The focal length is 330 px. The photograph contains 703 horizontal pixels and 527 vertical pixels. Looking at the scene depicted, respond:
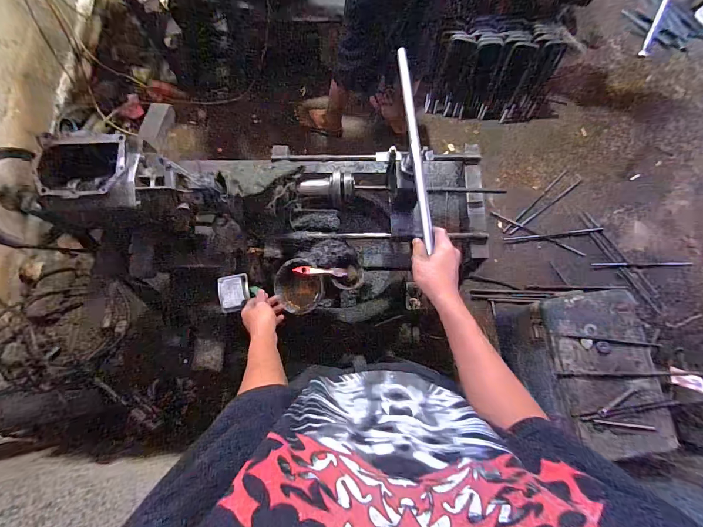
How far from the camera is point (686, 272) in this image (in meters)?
1.422

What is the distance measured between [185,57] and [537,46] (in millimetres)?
1640

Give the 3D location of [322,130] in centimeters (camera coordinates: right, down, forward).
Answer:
(-14.1, -65.0, 163.0)

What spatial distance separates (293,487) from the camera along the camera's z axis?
0.813 ft

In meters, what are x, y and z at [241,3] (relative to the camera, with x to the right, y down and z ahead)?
(-0.463, -1.089, 1.398)

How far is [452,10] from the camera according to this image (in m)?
1.414

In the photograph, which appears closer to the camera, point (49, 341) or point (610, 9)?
point (49, 341)

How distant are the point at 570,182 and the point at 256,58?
5.256 feet

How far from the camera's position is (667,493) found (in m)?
0.936

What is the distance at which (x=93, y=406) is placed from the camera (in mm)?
1261

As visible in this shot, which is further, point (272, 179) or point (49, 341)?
point (49, 341)

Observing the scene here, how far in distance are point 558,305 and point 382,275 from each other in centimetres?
61.3

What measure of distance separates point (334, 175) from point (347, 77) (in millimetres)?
1009

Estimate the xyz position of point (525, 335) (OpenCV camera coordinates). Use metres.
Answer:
(0.614, 0.254, 1.179)

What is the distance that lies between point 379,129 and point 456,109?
1.315 ft

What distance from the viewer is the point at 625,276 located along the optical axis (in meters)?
1.426

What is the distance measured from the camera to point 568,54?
4.912ft

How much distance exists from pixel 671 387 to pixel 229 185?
1.685 meters

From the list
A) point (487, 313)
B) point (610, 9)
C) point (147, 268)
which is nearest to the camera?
point (147, 268)

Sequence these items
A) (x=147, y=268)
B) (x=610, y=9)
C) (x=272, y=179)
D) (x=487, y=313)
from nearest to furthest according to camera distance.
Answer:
(x=272, y=179)
(x=147, y=268)
(x=487, y=313)
(x=610, y=9)

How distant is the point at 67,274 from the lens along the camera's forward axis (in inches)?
56.74

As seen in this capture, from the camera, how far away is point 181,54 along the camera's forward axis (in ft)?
5.351

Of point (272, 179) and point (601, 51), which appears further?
point (601, 51)
